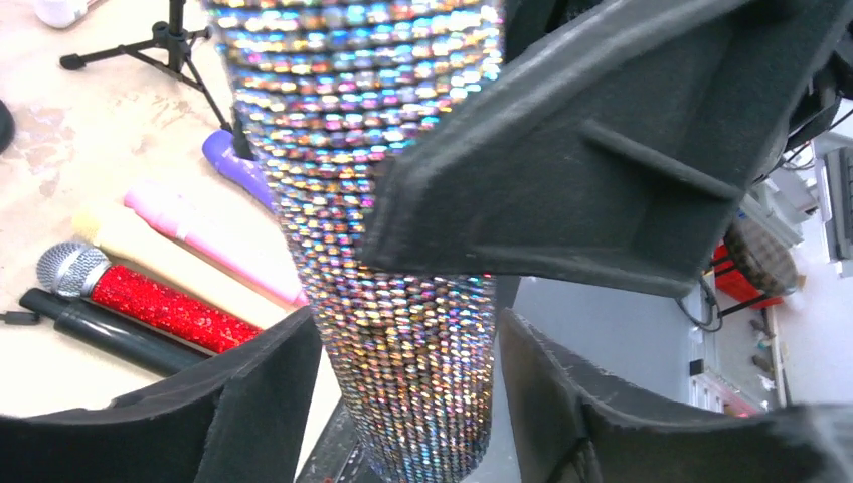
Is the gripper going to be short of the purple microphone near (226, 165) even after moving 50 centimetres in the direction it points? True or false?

false

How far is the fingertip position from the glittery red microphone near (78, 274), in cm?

around 38.0 centimetres

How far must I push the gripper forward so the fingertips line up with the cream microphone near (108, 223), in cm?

around 20.4 centimetres

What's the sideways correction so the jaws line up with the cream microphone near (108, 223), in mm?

300 millimetres left

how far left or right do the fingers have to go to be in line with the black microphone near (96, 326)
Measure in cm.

28.9 centimetres left

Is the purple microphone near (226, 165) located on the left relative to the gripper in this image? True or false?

true

